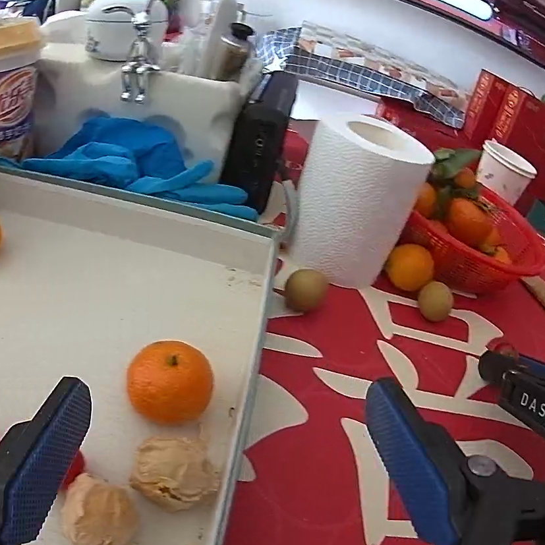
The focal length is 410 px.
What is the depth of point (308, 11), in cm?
149.6
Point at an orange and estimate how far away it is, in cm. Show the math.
Position in the image: (169, 377)
Edge pixels: (126, 382), (213, 382)
Apparent span = 213 - 126 = 87 px
True span ≈ 3.5 cm
Distance from the camera = focal length × true span / apparent span = 410 × 3.5 / 87 = 16.5 cm
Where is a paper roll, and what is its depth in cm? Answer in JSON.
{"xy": [366, 171], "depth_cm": 21.5}
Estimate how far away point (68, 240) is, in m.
0.25
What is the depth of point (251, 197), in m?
0.30
